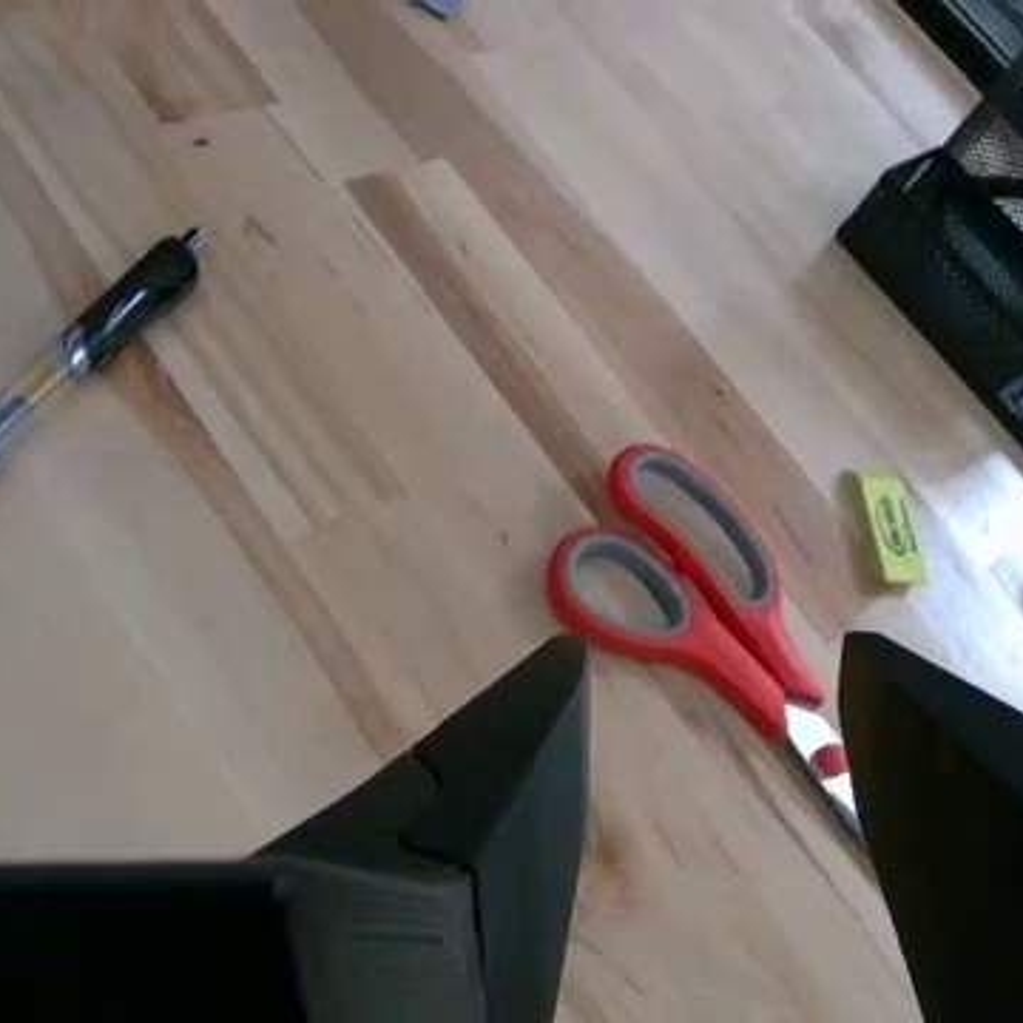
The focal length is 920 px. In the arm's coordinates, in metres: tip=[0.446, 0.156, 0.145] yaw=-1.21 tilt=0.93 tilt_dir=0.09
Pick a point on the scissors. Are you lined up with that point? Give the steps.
Scissors: pixel (697, 603)
Going straight down, the gripper lands at: (477, 865)
Error right in the picture ~ 0.061 m
Error up in the picture ~ 0.081 m
Picture right, in the arm's axes = (cos(yaw), sin(yaw)) = (cos(-1.21), sin(-1.21)) = (0.353, -0.936)
Picture up, in the arm's axes = (-sin(yaw), cos(yaw)) = (0.936, 0.353)
Move = error right * picture right + error up * picture up = 0.061 * (0.353, -0.936) + 0.081 * (0.936, 0.353) = (0.097, -0.029) m
Goal = tip + move = (0.446, 0.156) + (0.097, -0.029) = (0.543, 0.127) m
Length of the move = sqrt(0.097**2 + (-0.029)**2) = 0.101 m
Lined up (within 0.02 m)? 0.101 >= 0.02, so no
